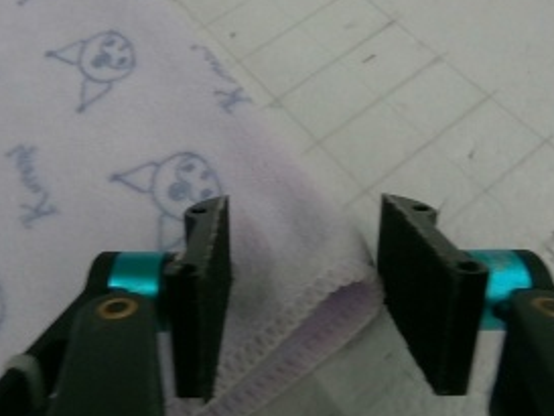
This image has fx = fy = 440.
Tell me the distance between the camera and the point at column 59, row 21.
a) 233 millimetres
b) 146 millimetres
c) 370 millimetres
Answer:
b
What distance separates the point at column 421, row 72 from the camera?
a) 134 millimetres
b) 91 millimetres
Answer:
a
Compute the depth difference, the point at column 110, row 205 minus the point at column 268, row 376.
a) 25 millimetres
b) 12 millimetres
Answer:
a
